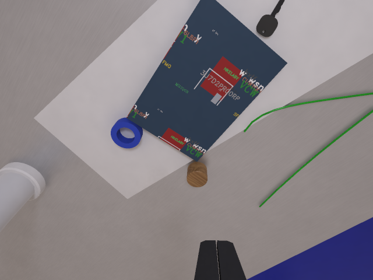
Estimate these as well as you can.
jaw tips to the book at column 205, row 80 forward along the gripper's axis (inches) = 10.4
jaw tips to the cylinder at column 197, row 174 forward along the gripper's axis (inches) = 9.8
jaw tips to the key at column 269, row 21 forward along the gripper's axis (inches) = 10.7
